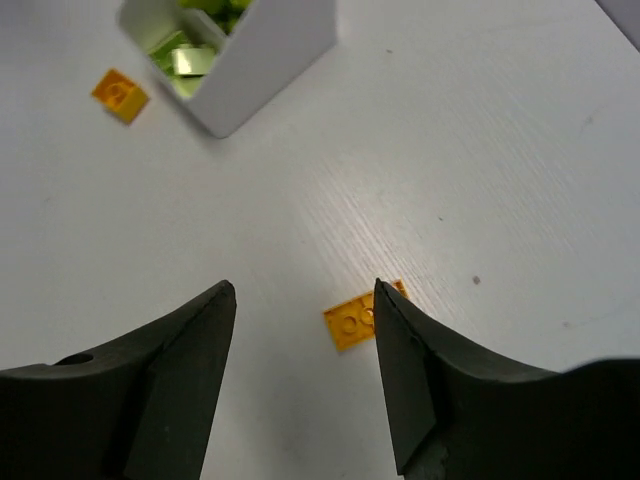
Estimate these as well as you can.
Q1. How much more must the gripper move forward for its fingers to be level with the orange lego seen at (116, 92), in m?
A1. 0.236

